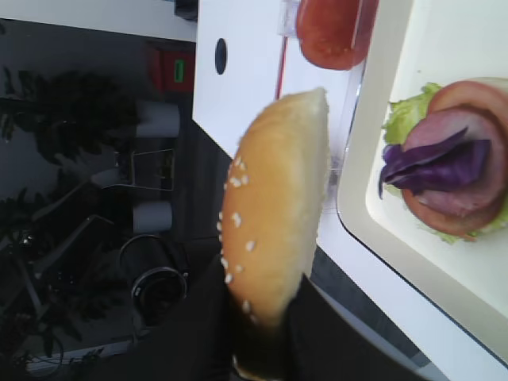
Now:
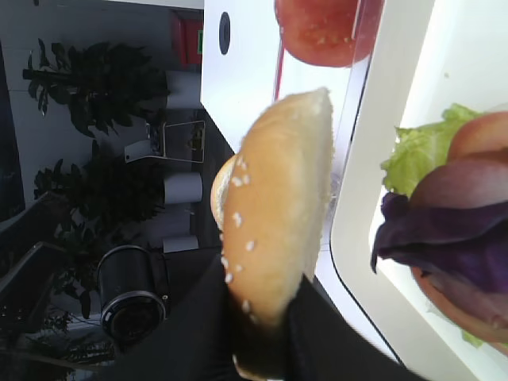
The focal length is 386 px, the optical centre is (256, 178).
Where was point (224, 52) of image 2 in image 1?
[220, 72]
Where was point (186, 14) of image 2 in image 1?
[162, 45]
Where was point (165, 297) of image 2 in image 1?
[186, 274]
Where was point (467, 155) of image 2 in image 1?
[438, 111]
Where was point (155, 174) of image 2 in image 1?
[124, 202]
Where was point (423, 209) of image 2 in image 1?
[413, 148]
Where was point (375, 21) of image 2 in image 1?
[369, 35]
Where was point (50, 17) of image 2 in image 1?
[18, 47]
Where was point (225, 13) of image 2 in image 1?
[221, 40]
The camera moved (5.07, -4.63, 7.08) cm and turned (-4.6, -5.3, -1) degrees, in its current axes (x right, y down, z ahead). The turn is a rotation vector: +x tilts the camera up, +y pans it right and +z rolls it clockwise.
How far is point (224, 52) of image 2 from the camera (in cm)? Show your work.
In image 1: (220, 72)
Lens distortion: small
With the camera's turn undone = (220, 72) rotated by (4.6, 5.3, 1) degrees = (258, 38)
Shift in x = 258 − 224 = 34 px
Pixels from centre = 258 − 256 = 2 px
Depth = (focal length × move right − pixels from centre × move ahead) ÷ shift = (386 × 5.07 − 2 × 7.08) ÷ 34 = (1957.02 − 14.16) ÷ 34 = 1942.86 ÷ 34 = 57.1 cm
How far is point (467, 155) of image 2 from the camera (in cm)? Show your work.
In image 1: (438, 111)
Lens distortion: small
With the camera's turn undone = (438, 111) rotated by (4.6, 5.3, 1) degrees = (489, 78)
Shift in y = 78 − 155 = -77 px
Pixels from centre = 78 − 178 = -100 px
Depth = (focal length × move down − pixels from centre × move ahead) ÷ shift = (386 × (-4.63) − (-100) × 7.08) ÷ (-77) = (-1787.18 − (-708)) ÷ (-77) = -1079.18 ÷ (-77) = 14.0 cm
